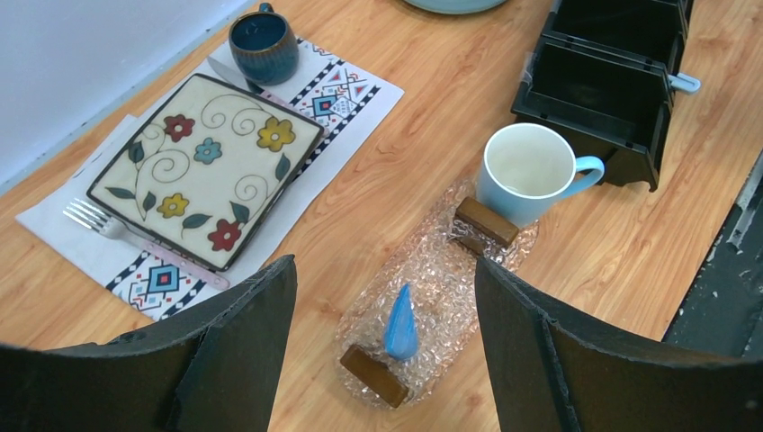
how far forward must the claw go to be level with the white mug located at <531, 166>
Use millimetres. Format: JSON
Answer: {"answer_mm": 218}
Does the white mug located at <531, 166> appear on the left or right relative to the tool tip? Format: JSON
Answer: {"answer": "right"}
